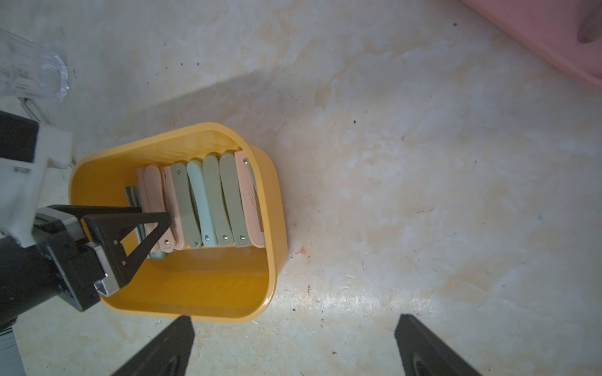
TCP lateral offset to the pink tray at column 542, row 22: right by 16 centimeters
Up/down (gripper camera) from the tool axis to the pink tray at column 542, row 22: up
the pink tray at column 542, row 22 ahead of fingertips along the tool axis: 11 centimeters
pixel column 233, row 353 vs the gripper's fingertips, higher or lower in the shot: lower
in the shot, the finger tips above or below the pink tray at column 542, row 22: below
